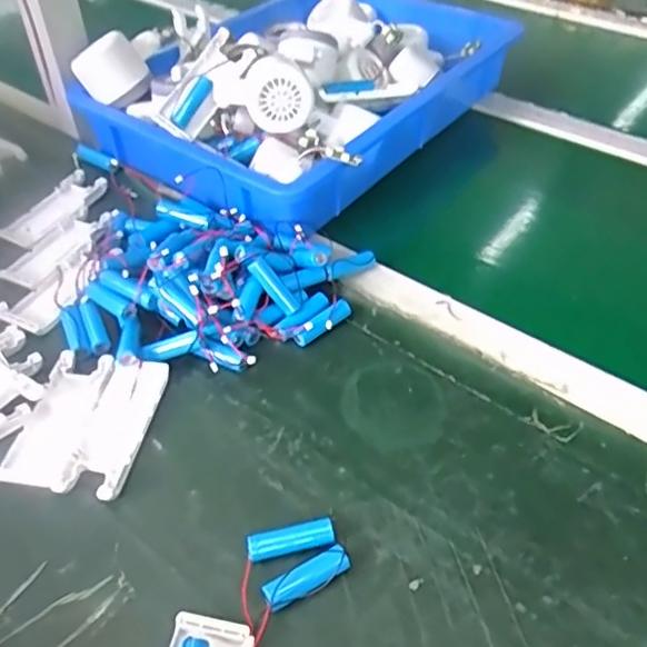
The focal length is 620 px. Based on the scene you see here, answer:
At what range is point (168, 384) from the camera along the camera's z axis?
1.452ft

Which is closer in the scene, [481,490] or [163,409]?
[481,490]

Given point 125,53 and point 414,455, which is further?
point 125,53

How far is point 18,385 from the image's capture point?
0.41 metres

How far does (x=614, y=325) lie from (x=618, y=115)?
572 mm

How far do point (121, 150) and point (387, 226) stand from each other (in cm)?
32.2

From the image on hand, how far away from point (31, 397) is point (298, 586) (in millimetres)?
216

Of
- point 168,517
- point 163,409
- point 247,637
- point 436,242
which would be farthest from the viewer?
point 436,242

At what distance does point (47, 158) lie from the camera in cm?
66.3

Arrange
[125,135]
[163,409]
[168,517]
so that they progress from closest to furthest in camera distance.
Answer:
1. [168,517]
2. [163,409]
3. [125,135]

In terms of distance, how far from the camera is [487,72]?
2.241ft

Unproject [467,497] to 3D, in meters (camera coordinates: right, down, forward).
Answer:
(0.089, 0.108, 0.386)

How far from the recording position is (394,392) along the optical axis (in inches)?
17.27

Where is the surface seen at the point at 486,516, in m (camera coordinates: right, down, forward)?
(0.099, 0.117, 0.377)

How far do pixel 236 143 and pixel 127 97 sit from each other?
10.8 centimetres

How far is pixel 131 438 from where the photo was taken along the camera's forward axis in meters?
0.40

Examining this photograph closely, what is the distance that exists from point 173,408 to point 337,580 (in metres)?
0.16

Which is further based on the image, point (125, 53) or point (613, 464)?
point (125, 53)

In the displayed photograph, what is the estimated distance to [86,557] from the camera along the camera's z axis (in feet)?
1.17

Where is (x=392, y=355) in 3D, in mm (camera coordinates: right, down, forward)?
(52, 24, 465)

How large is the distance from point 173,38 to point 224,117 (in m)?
0.17

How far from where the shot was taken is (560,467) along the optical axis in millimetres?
400

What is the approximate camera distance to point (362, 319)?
0.49 meters
